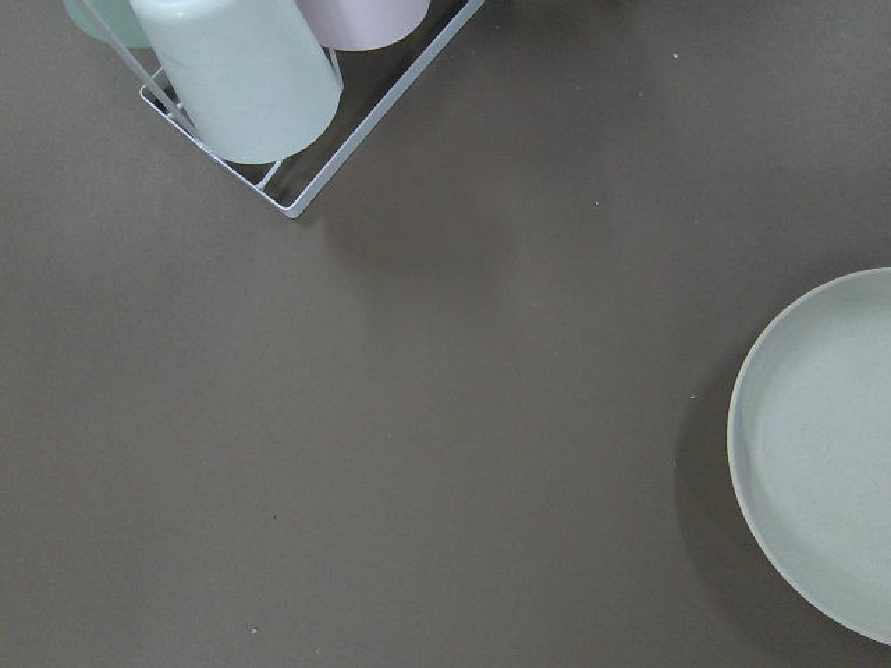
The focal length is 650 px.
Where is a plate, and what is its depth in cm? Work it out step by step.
Location: (822, 459)
Edge pixels: (808, 292), (808, 601)
Size in the image = 601 - 292 = 309 px
Real size: about 16.1 cm
Depth = focal length * real size / size in the image = 650 * 16.1 / 309 = 33.9 cm
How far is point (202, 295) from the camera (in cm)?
39.6
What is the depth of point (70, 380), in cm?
39.1
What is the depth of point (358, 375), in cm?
38.2
